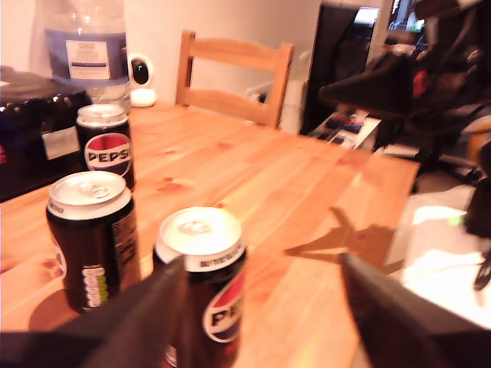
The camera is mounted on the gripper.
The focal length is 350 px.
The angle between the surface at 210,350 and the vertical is 0°.
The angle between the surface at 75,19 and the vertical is 11°.
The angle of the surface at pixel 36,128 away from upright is 9°.
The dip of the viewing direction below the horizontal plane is 28°.
